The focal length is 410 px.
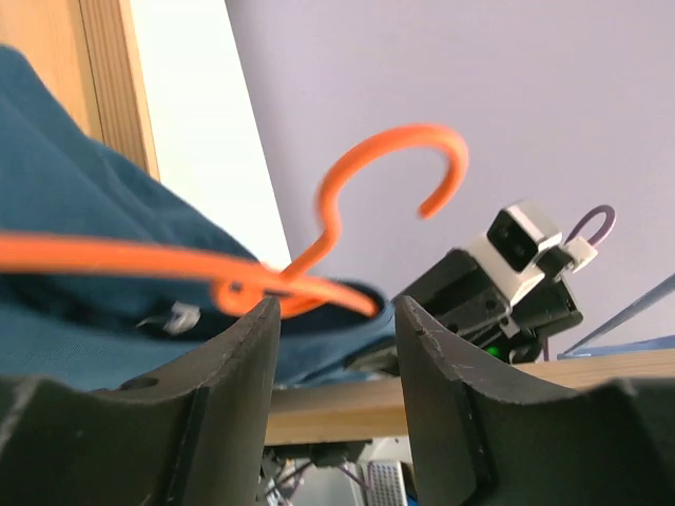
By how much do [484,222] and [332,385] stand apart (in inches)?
24.42

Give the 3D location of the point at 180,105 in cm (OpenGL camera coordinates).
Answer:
(-21.9, 20.6, -56.1)

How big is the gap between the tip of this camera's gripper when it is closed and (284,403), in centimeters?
11.2

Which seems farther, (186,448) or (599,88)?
(599,88)

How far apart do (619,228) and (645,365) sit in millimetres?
643

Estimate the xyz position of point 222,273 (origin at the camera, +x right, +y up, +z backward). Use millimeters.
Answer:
(-44, -6, -154)

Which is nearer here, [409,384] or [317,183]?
[409,384]

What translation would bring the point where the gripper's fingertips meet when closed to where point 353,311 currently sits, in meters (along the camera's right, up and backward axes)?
(0.009, -0.015, -0.095)

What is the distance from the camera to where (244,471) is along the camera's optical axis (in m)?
0.096

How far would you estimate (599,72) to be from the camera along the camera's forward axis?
2.277 feet

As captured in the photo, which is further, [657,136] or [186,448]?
[657,136]

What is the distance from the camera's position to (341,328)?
9.57 inches

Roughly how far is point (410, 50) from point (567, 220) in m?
0.426

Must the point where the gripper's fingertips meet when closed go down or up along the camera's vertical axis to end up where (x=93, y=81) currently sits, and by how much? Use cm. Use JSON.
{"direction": "up", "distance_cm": 19.2}

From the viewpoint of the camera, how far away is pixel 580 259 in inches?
12.00

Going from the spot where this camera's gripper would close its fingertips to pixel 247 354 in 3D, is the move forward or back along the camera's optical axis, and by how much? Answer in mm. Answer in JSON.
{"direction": "back", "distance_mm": 51}

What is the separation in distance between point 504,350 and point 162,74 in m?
0.530

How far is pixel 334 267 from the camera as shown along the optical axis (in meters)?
0.869

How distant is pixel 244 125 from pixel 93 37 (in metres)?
0.343

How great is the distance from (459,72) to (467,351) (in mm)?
765

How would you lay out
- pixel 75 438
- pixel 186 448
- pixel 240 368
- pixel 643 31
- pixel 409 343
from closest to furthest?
1. pixel 75 438
2. pixel 186 448
3. pixel 240 368
4. pixel 409 343
5. pixel 643 31

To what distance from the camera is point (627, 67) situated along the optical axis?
2.246 feet

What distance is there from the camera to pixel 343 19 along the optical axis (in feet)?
2.541

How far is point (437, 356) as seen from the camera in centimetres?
9.1

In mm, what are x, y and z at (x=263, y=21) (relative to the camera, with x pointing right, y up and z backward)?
(-154, 464, -809)

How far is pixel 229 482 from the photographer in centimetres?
8.5

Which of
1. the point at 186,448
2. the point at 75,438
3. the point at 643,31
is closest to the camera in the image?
the point at 75,438
